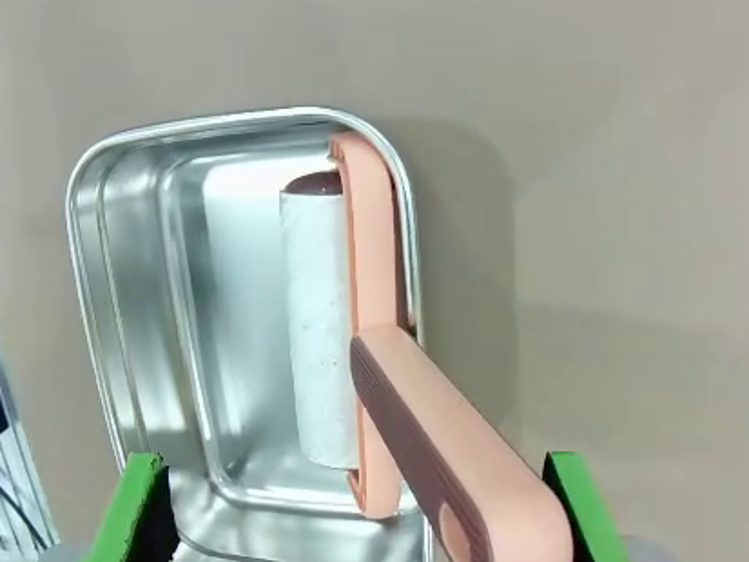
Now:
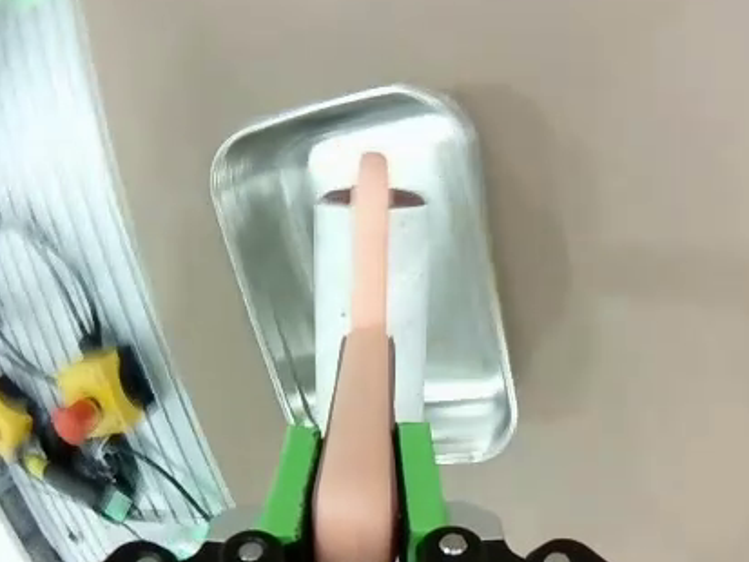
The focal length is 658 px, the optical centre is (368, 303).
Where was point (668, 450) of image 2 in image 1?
out of view
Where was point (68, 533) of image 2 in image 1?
out of view
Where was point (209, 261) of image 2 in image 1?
[61, 291]
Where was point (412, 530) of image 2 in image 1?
on the gripper
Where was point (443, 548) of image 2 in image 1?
on the gripper
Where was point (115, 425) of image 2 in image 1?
out of view
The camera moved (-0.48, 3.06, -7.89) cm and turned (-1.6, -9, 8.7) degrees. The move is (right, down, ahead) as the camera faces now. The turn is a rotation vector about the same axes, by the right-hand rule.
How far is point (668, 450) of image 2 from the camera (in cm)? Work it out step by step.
In image 1: out of view, so can't triangulate
Depth ~ 34.2 cm
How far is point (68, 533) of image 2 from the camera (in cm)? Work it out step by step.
In image 1: out of view, so can't triangulate
Depth ~ 85.2 cm
